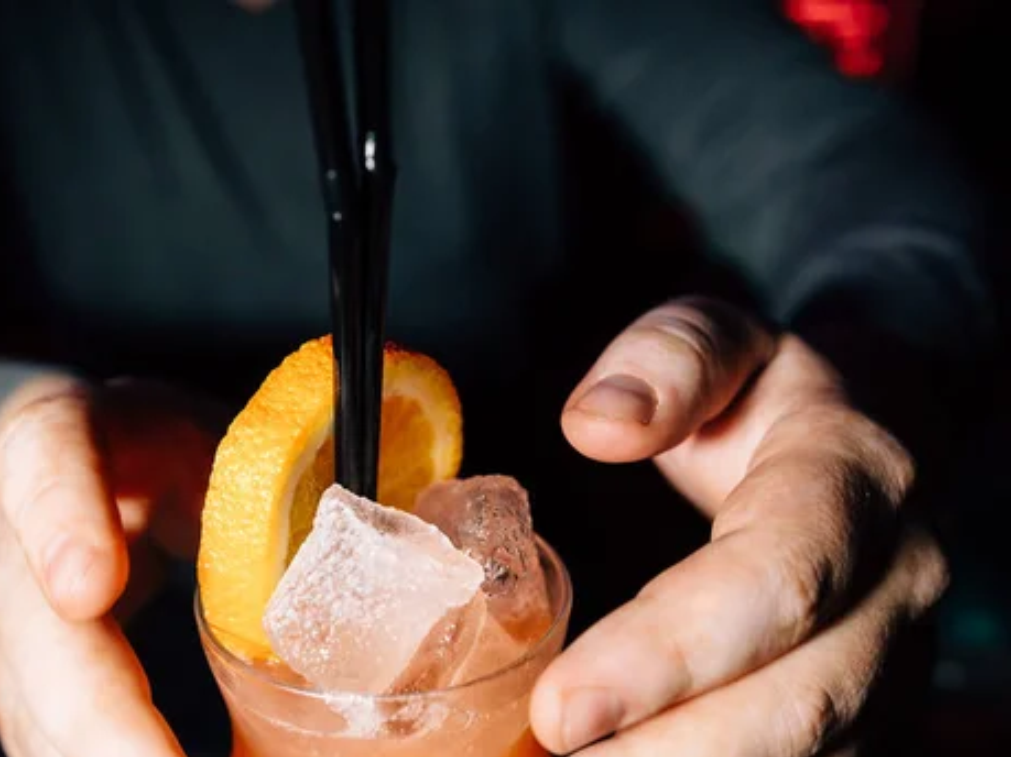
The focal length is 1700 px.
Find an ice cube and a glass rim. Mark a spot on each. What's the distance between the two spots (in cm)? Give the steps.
Ice cube: pixel (375, 601), depth ≈ 32.9 cm
Glass rim: pixel (401, 696), depth ≈ 32.1 cm
Gap in the image plane ≈ 1.8 cm
Depth gap = 32.9 - 32.1 = 0.8 cm
Straight-line distance = √(gap in the image plane² + depth gap²) = √(1.8² + 0.8²) = 2.0 cm
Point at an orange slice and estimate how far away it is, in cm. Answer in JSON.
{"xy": [300, 474], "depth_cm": 33.0}
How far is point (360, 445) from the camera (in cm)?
32.5
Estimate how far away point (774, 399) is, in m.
0.369
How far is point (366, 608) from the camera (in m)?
0.330
